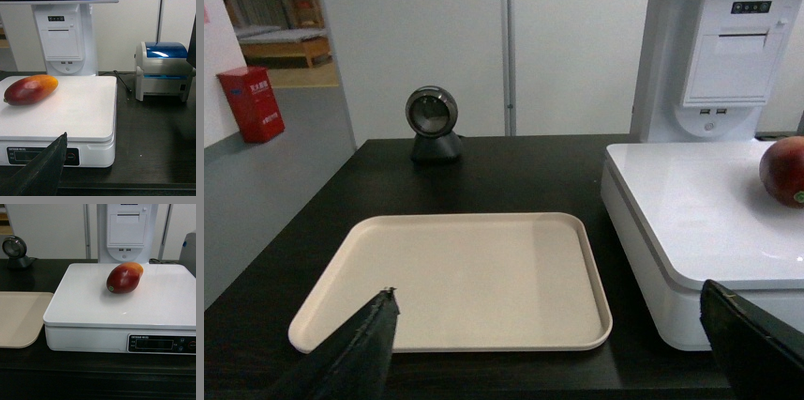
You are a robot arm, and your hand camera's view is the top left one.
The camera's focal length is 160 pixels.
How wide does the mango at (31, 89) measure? 6 centimetres
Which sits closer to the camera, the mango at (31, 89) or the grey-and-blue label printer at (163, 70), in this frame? the mango
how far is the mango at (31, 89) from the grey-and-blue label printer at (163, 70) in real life 38 centimetres
